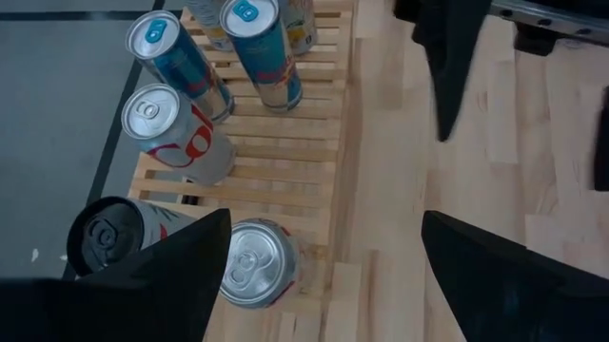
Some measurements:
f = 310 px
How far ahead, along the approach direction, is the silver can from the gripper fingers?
approximately 7.8 centimeters
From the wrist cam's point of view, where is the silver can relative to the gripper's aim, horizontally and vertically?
4.4 centimeters left, 7.3 centimeters down
